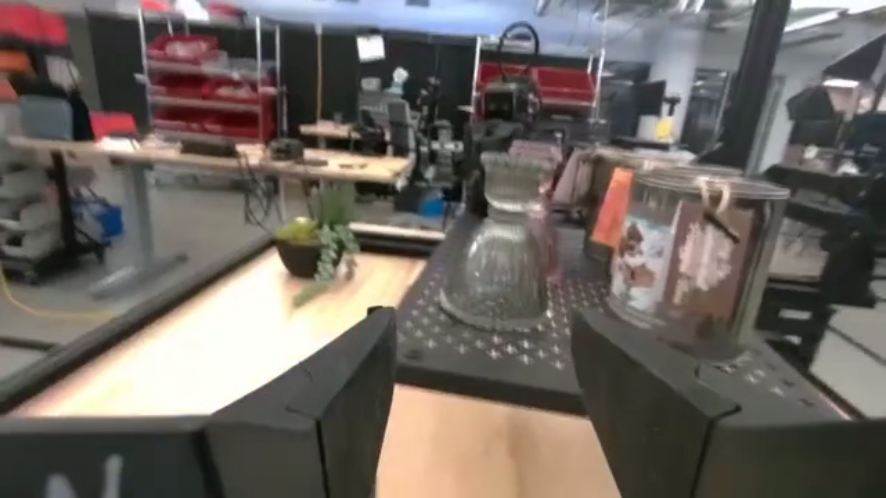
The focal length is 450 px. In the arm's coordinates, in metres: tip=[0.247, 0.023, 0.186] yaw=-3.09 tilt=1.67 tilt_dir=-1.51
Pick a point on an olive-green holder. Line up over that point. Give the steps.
Olive-green holder: at (507, 263)
Going straight down, the gripper lands: below the image
Gap right in the image ≈ 0.025 m
Gap up in the image ≈ 0.138 m
Image right, in the arm's axes = (cos(yaw), sin(yaw)) = (cos(-3.09), sin(-3.09)) = (-0.999, -0.052)
Image up, in the arm's axes = (-sin(yaw), cos(yaw)) = (0.052, -0.999)
Move = gap right · image right + gap up · image up = 0.025 · (-0.999, -0.052) + 0.138 · (0.052, -0.999) = (-0.018, -0.139) m
Target = tip + move = (0.247, 0.023) + (-0.018, -0.139) = (0.229, -0.116) m
Distance to move = √((-0.018)² + (-0.139)²) = 0.140 m
Already lined up (within 0.02 m)? 0.140 ≥ 0.02, so no
